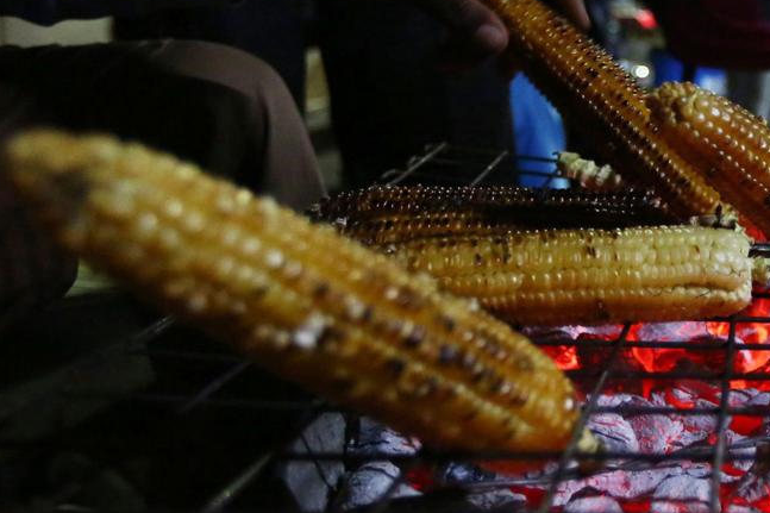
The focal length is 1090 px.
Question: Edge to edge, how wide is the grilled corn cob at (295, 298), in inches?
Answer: approx. 1.7 in

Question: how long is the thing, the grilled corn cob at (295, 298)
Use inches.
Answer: approx. 7.1 in

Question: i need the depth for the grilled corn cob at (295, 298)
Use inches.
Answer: approx. 12.2 in

